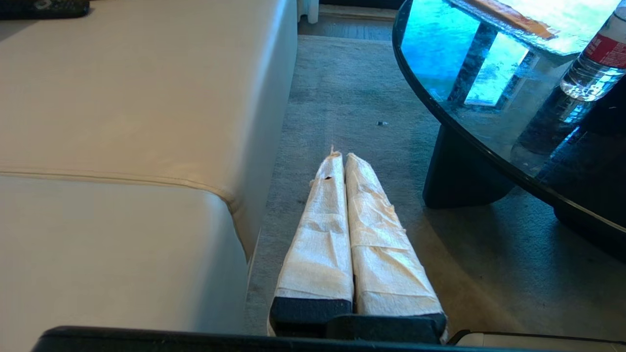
Tell me how far into the scene the spot at pixel x=506, y=330 sits, measured from the camera.
=> 68.7 centimeters or so.
Tell me the distance from the viewpoint to the spot at pixel x=262, y=212.
=> Approximately 58.9 centimeters.
Say the depth of the spot at pixel x=441, y=170.
=> That's 73.4 centimeters.
Find the distance between the spot at pixel x=380, y=33 and the camera.
=> The camera is 152.4 centimeters from the spot at pixel x=380, y=33.
How far is the spot at pixel x=377, y=108 from where the picture was taken?
=> I'd say 115.9 centimeters.
